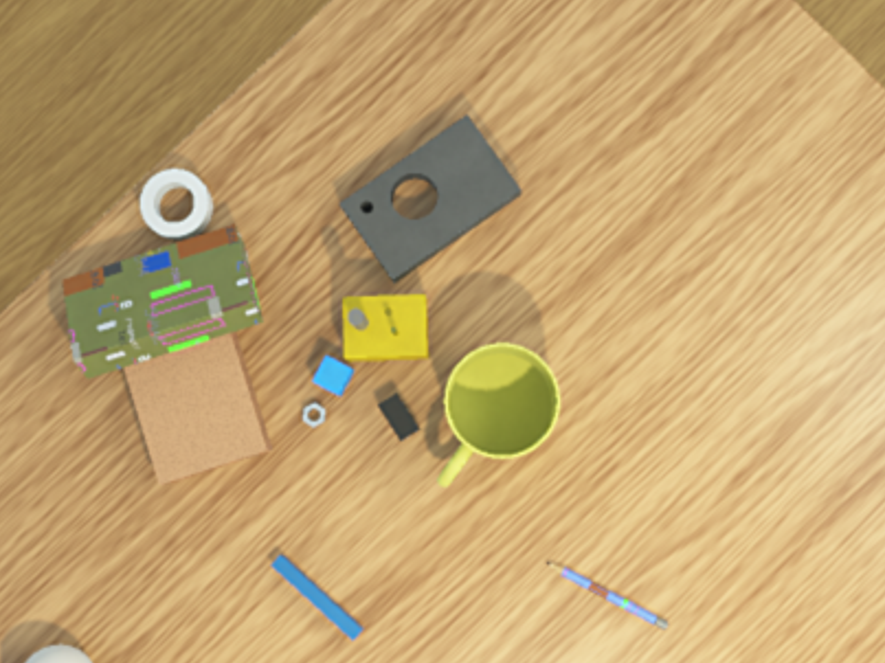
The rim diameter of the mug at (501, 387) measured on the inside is 7.9 centimeters.
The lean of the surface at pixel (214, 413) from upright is 90°.
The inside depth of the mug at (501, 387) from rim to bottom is 7.4 centimeters.
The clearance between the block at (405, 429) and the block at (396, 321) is 2.6 centimeters.
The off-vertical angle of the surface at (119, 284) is 62°.
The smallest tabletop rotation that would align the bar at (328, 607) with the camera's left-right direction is 42°.
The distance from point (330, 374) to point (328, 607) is 17.6 centimeters.
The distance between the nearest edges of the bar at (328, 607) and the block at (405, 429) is 12.5 centimeters.
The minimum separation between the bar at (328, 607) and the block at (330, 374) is 12.9 centimeters.
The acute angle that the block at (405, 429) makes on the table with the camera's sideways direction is 57°.
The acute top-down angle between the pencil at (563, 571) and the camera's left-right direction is 28°.
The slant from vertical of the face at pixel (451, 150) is 90°.
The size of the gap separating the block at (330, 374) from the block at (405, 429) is 2.9 centimeters.
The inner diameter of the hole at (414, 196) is 3.6 centimeters.
